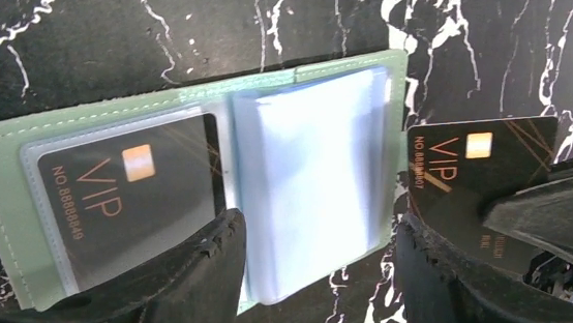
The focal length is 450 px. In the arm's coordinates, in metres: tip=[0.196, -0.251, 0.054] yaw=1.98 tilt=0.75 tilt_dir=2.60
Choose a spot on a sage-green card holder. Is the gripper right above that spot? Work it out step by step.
Sage-green card holder: at (73, 169)
Going straight down, the gripper lands at: (277, 185)
Error right in the picture ≈ -0.063 m
Error up in the picture ≈ 0.023 m
Picture right, in the arm's axes = (cos(yaw), sin(yaw)) = (cos(1.98), sin(1.98)) = (-0.398, 0.917)
Picture up, in the arm's axes = (-sin(yaw), cos(yaw)) = (-0.917, -0.398)
Move = error right × picture right + error up × picture up = -0.063 × (-0.398, 0.917) + 0.023 × (-0.917, -0.398) = (0.004, -0.067) m
New position = tip + move = (0.196, -0.251) + (0.004, -0.067) = (0.200, -0.318) m
Distance to move = √(0.004² + (-0.067)²) = 0.067 m
Lined up (within 0.02 m)? 0.067 ≥ 0.02, so no
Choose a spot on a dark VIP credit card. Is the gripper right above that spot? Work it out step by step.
Dark VIP credit card: at (478, 159)
Going straight down, the gripper lands at: (277, 185)
Error right in the picture ≈ 0.061 m
Error up in the picture ≈ 0.010 m
Picture right, in the arm's axes = (cos(yaw), sin(yaw)) = (cos(1.98), sin(1.98)) = (-0.398, 0.917)
Picture up, in the arm's axes = (-sin(yaw), cos(yaw)) = (-0.917, -0.398)
Move = error right × picture right + error up × picture up = 0.061 × (-0.398, 0.917) + 0.010 × (-0.917, -0.398) = (-0.033, 0.052) m
New position = tip + move = (0.196, -0.251) + (-0.033, 0.052) = (0.163, -0.199) m
Distance to move = √((-0.033)² + 0.052²) = 0.062 m
Lined up (within 0.02 m)? 0.062 ≥ 0.02, so no
